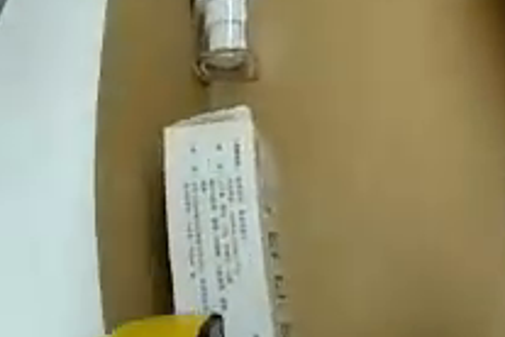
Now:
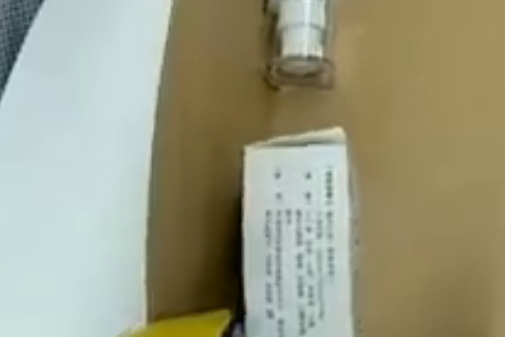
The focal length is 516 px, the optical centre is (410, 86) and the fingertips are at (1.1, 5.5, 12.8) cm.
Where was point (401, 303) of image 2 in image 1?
[333, 268]
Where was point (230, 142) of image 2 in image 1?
[156, 130]
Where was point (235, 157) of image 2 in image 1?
[156, 139]
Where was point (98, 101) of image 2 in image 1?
[48, 118]
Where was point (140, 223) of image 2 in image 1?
[91, 221]
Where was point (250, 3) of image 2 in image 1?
[177, 8]
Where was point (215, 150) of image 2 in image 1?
[150, 143]
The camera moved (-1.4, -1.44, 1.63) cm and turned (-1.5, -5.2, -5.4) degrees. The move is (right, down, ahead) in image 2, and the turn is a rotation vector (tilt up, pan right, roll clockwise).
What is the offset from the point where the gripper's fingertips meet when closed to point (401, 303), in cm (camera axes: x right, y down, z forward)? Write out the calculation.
In image 1: (333, 268)
Lens distortion: noticeable, but triangulation still works here
Corrected for the turn = (333, 268) rotated by (1.5, 5.2, 5.4) degrees = (365, 245)
Shift in y = 245 − 303 = -58 px
Pixels from centre = 245 − 86 = 159 px
Depth = (focal length × move down − pixels from centre × move ahead) ÷ shift = (516 × (-1.44) − 159 × 1.63) ÷ (-58) = (-743.04 − 259.17) ÷ (-58) = -1002.21 ÷ (-58) = 17.3 cm
Right of the camera ≈ -0.3 cm
Down from the camera ≈ 7.7 cm
From the fingertips = (right, down, depth) − fingertips = (-0.3, 7.7, 17.3) − (1.1, 5.5, 12.8) = (-1.4, 2.2, 4.5) cm
If I closed now, would that point be between the fingertips? no
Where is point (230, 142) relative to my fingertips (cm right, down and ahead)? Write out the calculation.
In image 1: (156, 130)
Lens distortion: noticeable, but triangulation still works here
Corrected for the turn = (156, 130) rotated by (1.5, 5.2, 5.4) degrees = (210, 94)
Shift in y = 94 − 142 = -48 px
Pixels from centre = 94 − 86 = 8 px
Depth = (focal length × move down − pixels from centre × move ahead) ÷ shift = (516 × (-1.44) − 8 × 1.63) ÷ (-48) = (-743.04 − 13.04) ÷ (-48) = -756.08 ÷ (-48) = 15.8 cm
Right of the camera ≈ -5.8 cm
Down from the camera ≈ 1.8 cm
From the fingertips = (right, down, depth) − fingertips = (-5.8, 1.8, 15.8) − (1.1, 5.5, 12.8) = (-6.9, -3.7, 3.0) cm
If I closed now, would that point be between the fingertips? no
